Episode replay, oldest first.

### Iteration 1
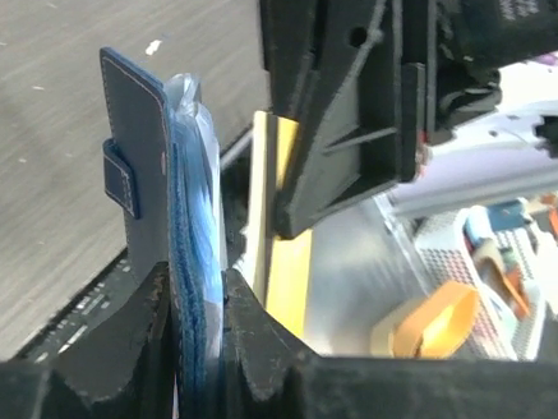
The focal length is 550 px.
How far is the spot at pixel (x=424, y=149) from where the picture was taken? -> 9.8 inches.
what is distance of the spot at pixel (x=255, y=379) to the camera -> 2.9 inches.
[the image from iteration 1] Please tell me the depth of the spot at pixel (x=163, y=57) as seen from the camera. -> 25.3 inches.

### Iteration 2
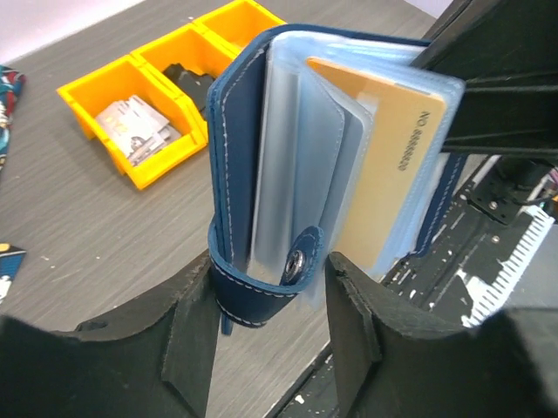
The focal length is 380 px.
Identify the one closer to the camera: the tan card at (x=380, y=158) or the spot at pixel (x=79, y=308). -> The tan card at (x=380, y=158).
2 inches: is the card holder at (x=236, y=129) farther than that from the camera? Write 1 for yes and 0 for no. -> 1
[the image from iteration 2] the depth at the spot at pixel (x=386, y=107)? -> 5.3 inches.
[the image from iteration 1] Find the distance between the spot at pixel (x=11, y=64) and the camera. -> 19.1 inches.
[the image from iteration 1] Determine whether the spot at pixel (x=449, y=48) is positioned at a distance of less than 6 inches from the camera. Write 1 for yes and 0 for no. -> 0
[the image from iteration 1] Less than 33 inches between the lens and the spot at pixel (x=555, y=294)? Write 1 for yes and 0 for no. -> 0
